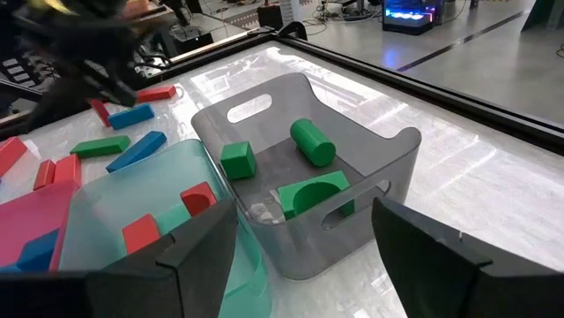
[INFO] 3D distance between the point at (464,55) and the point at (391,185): 94.5 in
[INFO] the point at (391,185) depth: 8.1 in
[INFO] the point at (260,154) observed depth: 14.0 in
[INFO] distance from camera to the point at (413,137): 8.2 in
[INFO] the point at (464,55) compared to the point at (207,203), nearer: The point at (207,203)
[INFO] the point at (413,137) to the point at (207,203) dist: 7.4 in
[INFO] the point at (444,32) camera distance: 98.3 in
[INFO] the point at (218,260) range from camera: 3.2 in
